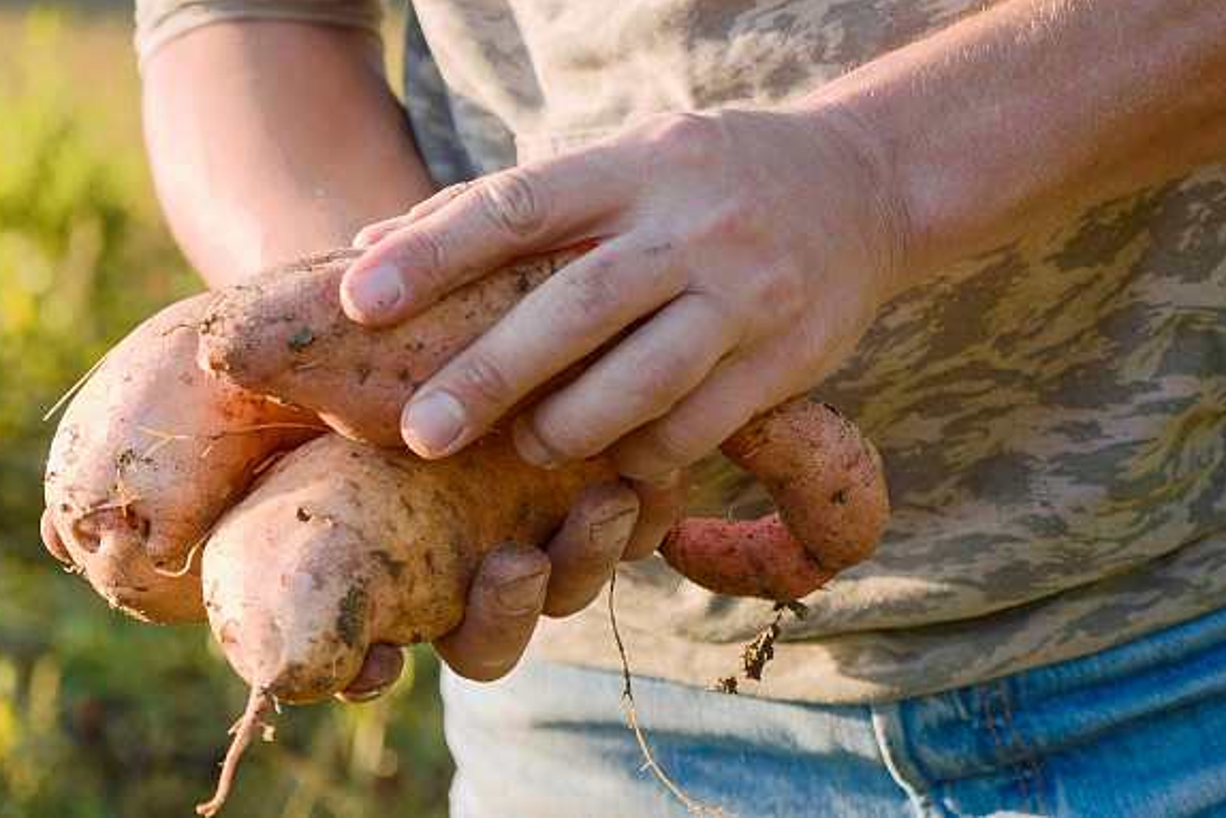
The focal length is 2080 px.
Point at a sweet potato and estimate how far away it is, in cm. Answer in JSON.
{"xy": [396, 357], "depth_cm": 58.2}
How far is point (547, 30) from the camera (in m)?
0.671
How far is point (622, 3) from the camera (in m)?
0.646
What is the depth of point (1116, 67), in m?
0.551
